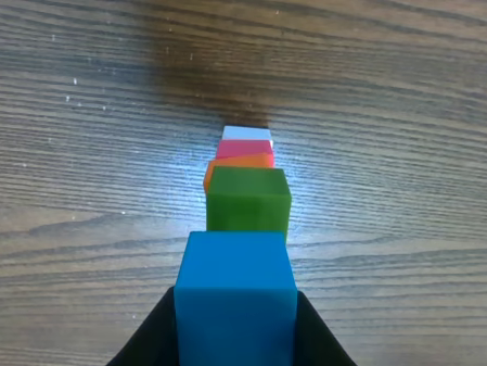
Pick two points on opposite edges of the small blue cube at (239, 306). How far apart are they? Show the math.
Actual size ≈ 2.6 cm
Endpoints: (175, 306), (296, 306)
Size in the image = 296 − 175 = 121 px
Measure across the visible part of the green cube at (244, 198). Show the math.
Actual size ≈ 2.4 cm
Endpoints: (207, 195), (290, 203)
Size in the image = √((290 − 207)² + (203 − 195)²) = 83 px
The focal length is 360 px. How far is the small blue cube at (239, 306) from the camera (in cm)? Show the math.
Distance = focal length × actual size / size in the image = 360 × 2.6 / 121 = 7.7 cm
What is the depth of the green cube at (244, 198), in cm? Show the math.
Distance = focal length × actual size / size in the image = 360 × 2.4 / 83 = 10.4 cm
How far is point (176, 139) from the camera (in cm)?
20.4
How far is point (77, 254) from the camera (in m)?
0.23
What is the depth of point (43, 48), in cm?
18.6
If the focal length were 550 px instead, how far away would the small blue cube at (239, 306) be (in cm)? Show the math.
Distance = focal length × actual size / size in the image = 550 × 2.6 / 121 = 11.8 cm
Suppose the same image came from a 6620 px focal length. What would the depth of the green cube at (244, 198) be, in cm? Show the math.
Distance = focal length × actual size / size in the image = 6620 × 2.4 / 83 = 191.4 cm
